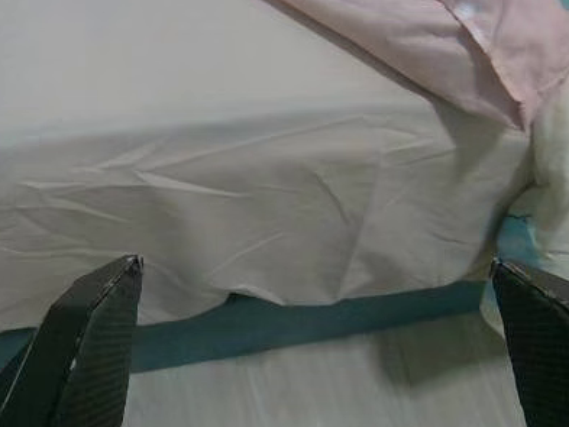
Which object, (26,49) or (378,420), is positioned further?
(378,420)

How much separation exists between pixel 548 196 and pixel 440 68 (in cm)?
14.8

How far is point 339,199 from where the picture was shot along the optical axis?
0.44 metres

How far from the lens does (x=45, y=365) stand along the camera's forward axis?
7.6cm

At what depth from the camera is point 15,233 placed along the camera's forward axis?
16.17 inches

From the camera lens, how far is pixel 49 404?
2.80 inches

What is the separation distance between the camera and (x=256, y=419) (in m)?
0.71

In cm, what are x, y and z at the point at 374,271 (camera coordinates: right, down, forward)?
(8.4, 5.1, 51.4)

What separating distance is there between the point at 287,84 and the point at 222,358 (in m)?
0.45

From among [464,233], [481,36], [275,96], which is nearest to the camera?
[481,36]

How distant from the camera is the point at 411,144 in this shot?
0.41 metres

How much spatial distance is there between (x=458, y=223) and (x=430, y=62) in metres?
0.16

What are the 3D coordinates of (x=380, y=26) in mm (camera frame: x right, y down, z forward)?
(69, -131, 396)

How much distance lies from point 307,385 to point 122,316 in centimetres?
67.3

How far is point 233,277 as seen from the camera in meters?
0.49

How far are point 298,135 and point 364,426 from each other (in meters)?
0.46

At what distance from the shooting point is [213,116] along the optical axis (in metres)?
0.39

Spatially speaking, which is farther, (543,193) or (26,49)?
(543,193)

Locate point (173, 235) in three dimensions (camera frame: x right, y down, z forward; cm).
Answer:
(-8.3, 1.6, 43.9)

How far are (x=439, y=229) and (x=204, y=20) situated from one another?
0.26 metres

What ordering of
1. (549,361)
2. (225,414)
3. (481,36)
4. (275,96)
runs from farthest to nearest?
(225,414), (275,96), (481,36), (549,361)

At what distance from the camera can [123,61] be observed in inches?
15.87

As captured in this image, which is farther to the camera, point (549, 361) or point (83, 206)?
point (83, 206)
